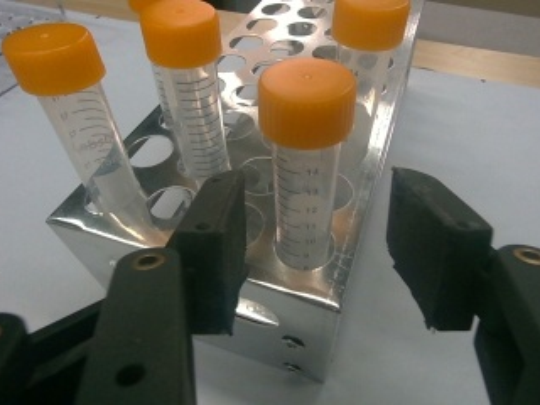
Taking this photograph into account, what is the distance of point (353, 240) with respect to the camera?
111mm

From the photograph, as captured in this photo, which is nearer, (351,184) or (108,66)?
(351,184)

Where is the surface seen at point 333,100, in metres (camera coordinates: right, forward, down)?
(0.012, 0.071, -0.020)

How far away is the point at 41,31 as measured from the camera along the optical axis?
0.318 feet

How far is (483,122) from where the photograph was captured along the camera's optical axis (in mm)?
263

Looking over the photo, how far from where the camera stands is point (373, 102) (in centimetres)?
12.3

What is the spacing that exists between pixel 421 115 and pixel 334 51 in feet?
0.378

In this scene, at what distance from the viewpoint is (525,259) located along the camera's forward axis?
6.8 cm

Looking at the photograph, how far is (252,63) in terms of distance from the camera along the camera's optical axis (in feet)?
0.614

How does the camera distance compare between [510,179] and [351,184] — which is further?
[510,179]

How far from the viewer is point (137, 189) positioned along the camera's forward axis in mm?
132

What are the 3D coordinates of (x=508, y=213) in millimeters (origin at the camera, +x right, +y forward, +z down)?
(141, 208, 6)

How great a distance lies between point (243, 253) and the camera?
109mm

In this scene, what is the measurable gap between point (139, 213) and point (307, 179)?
6.7 cm

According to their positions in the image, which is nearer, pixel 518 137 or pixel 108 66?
pixel 518 137

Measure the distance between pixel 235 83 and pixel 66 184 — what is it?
0.459 feet

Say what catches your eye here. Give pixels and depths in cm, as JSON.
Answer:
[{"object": "steel rack", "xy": [297, 296], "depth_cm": 10.4}]

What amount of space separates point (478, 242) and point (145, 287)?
0.210ft
